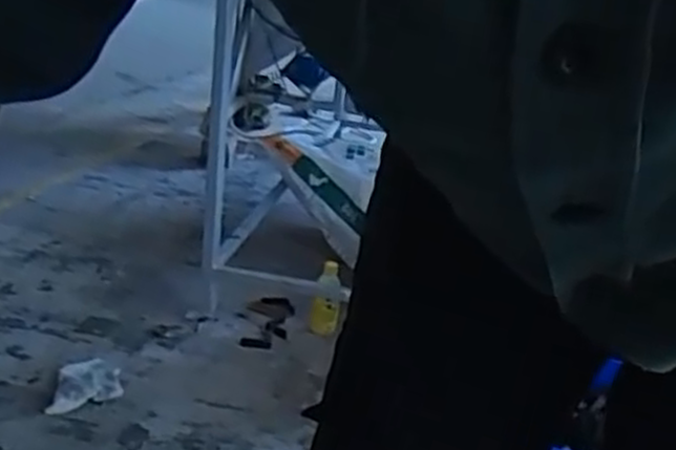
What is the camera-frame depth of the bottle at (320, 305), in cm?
189.5
